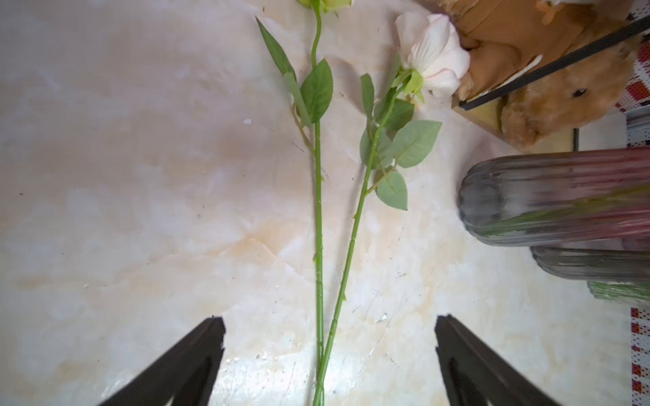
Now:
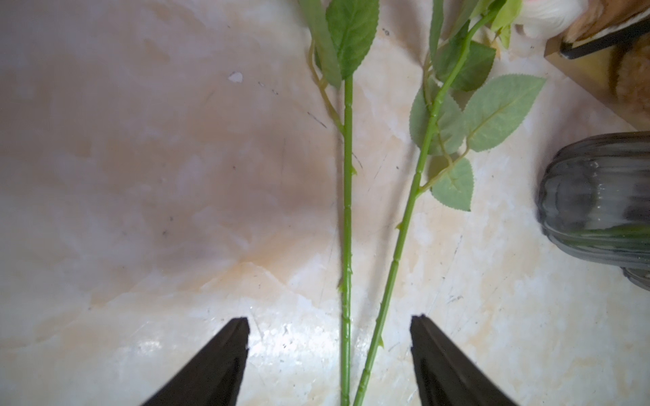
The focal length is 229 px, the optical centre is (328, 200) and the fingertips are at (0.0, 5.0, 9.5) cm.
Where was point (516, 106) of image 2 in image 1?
[426, 139]
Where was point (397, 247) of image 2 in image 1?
[353, 231]
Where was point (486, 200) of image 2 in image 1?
[418, 203]
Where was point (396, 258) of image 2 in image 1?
[353, 238]
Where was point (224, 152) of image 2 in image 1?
[239, 165]
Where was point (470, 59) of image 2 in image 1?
[396, 110]
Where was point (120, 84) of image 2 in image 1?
[178, 124]
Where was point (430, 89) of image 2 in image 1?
[372, 129]
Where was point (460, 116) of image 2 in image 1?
[391, 145]
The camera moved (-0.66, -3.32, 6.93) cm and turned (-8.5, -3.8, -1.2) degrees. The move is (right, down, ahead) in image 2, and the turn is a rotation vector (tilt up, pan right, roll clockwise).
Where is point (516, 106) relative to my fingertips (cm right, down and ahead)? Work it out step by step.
In image 1: (426, 139)
Lens distortion: small
With the camera's turn undone = (426, 139) rotated by (8.5, 3.8, 1.2) degrees = (452, 101)
Parallax in x = 452 - 516 = -64 px
Pixels from centre = 452 - 328 = 124 px
Depth = (focal length * move right - pixels from centre * move ahead) / parallax = (229 * (-0.66) - 124 * 6.93) / (-64) = (-151.14 - 859.32) / (-64) = -1010.46 / (-64) = 15.8 cm
Right of the camera: about 13.0 cm
Down from the camera: about -6.1 cm
Offset = (right, down, depth) - fingertips = (13.0, -6.1, 15.8) - (0.0, 5.0, 9.5) = (13.0, -11.1, 6.3) cm
Between the fingers? no
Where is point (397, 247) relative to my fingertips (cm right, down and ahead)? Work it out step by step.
In image 1: (353, 231)
Lens distortion: small
With the camera's turn undone = (353, 231) rotated by (8.5, 3.8, 1.2) degrees = (368, 198)
Parallax in y = 198 - 247 = -49 px
Pixels from centre = 198 - 200 = -2 px
Depth = (focal length * move down - pixels from centre * move ahead) / parallax = (229 * (-3.32) - (-2) * 6.93) / (-49) = (-760.28 - (-13.86)) / (-49) = -746.42 / (-49) = 15.2 cm
Right of the camera: about 4.6 cm
Down from the camera: about 2.9 cm
Offset = (right, down, depth) - fingertips = (4.6, 2.9, 15.2) - (0.0, 5.0, 9.5) = (4.6, -2.1, 5.7) cm
Between the fingers? no
